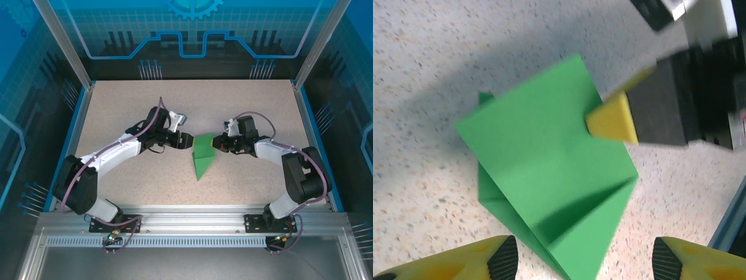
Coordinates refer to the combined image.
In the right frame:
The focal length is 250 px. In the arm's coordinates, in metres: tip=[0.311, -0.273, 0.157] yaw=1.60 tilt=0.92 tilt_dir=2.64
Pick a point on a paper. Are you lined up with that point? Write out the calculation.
Paper: pixel (549, 163)
Going straight down, the gripper lands at: (490, 237)
Gap right in the image ~ 0.021 m
Gap up in the image ~ 0.052 m
Image right, in the arm's axes = (cos(yaw), sin(yaw)) = (cos(1.60), sin(1.60)) = (-0.029, 1.000)
Image up, in the arm's axes = (-sin(yaw), cos(yaw)) = (-1.000, -0.029)
Move = gap right * image right + gap up * image up = 0.021 * (-0.029, 1.000) + 0.052 * (-1.000, -0.029) = (-0.053, 0.019) m
New position = tip + move = (0.311, -0.273) + (-0.053, 0.019) = (0.258, -0.254) m
Length of the move = sqrt((-0.053)**2 + 0.019**2) = 0.056 m
Lined up (within 0.02 m)? 0.056 >= 0.02, so no
